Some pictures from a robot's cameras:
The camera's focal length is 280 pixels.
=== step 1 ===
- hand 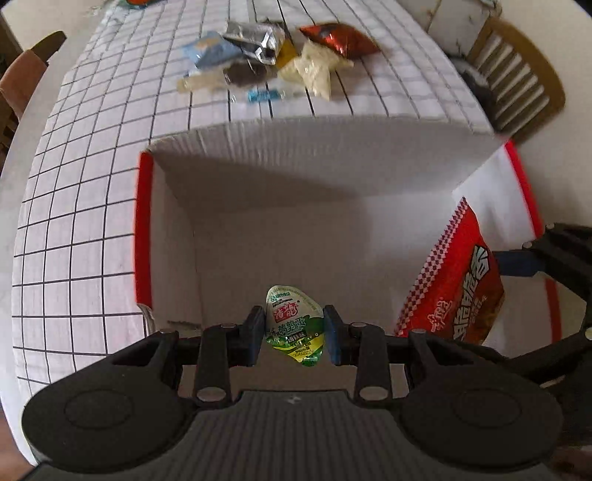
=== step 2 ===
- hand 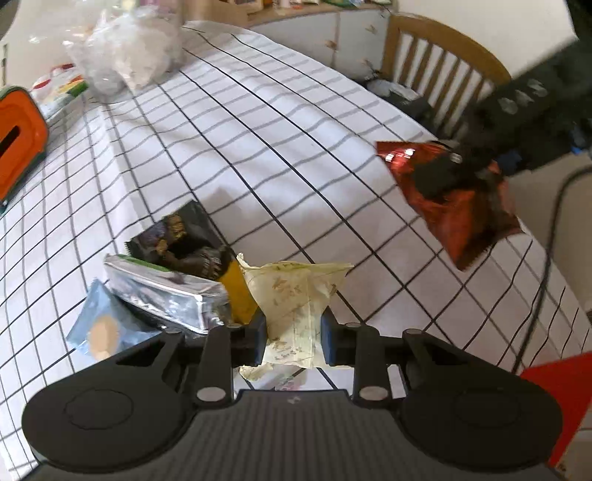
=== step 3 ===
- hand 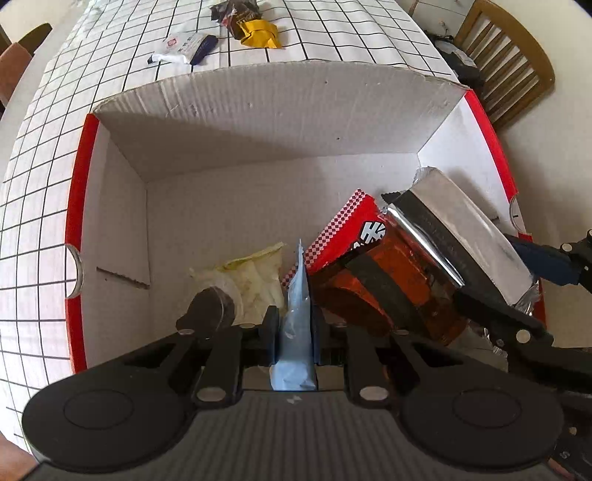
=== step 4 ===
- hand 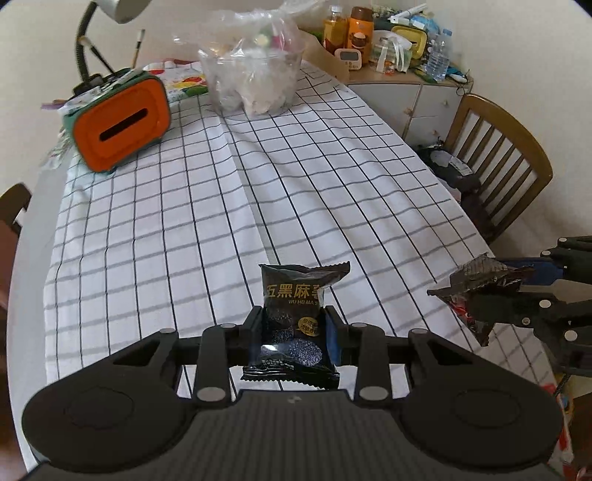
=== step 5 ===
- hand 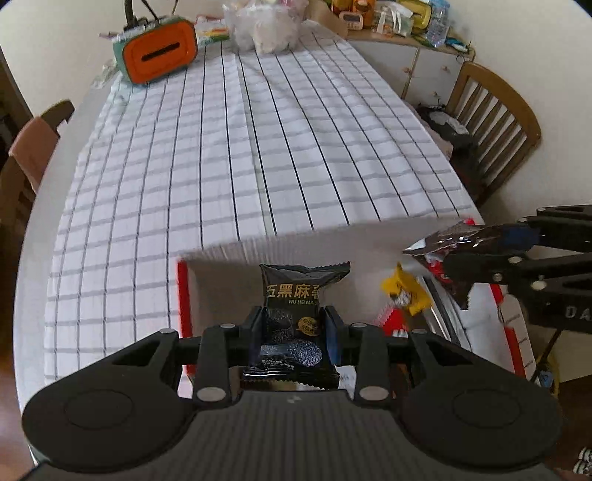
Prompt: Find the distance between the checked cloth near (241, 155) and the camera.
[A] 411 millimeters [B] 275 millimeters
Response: [A] 411 millimeters

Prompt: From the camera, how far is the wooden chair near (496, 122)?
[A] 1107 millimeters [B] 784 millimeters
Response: [B] 784 millimeters

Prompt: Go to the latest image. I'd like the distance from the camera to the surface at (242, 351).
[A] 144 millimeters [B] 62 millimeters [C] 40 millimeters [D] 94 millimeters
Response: [D] 94 millimeters

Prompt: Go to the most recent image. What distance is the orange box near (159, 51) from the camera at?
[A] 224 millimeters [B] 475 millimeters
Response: [B] 475 millimeters

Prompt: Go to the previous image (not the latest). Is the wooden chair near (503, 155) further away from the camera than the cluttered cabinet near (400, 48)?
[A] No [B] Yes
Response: [B] Yes

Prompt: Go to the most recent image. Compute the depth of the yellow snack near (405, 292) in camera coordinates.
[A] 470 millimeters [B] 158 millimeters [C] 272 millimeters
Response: [C] 272 millimeters

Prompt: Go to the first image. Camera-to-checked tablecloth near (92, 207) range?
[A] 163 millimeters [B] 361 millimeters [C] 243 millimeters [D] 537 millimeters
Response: [C] 243 millimeters

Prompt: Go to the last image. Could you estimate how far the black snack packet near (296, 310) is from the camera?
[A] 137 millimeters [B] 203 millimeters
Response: [A] 137 millimeters

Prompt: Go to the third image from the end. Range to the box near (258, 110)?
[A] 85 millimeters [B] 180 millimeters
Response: [B] 180 millimeters

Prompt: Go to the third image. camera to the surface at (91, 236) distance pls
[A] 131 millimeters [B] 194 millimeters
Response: [A] 131 millimeters

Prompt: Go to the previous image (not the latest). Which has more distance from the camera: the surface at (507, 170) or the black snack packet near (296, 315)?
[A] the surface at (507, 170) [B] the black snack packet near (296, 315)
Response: [A] the surface at (507, 170)

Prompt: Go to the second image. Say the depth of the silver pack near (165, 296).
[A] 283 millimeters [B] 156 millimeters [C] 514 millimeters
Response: [B] 156 millimeters

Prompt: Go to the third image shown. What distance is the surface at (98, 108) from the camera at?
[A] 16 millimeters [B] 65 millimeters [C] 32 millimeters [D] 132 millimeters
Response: [D] 132 millimeters

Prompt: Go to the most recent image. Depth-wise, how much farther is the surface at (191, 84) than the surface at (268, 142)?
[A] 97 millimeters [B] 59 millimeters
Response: [A] 97 millimeters

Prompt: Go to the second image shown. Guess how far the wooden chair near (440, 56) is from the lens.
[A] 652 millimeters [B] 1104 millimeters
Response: [A] 652 millimeters

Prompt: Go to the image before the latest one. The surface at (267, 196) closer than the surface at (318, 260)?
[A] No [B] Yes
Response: [A] No

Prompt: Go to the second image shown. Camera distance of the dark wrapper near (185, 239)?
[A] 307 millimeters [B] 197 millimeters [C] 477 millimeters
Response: [B] 197 millimeters

